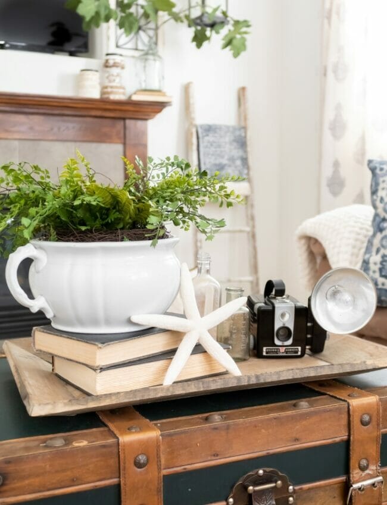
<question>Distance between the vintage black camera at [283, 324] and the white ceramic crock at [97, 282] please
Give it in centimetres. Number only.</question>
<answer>34</answer>
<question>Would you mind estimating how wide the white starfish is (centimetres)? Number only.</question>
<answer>18</answer>
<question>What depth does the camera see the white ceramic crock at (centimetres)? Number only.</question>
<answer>133</answer>
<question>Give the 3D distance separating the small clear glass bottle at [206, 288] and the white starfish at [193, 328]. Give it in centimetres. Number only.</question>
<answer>19</answer>
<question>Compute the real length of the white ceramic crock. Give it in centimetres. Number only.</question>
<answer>26</answer>
